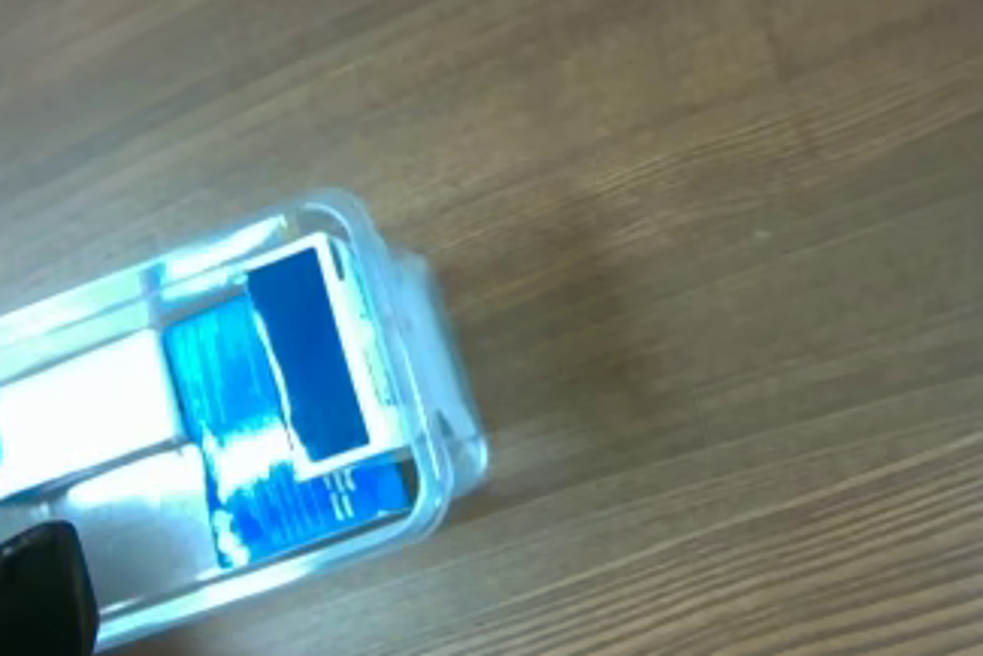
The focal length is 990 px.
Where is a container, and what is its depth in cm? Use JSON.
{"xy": [216, 409], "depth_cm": 42.2}
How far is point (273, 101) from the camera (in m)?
0.484
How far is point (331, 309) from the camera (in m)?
0.340
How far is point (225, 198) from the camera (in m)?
0.481
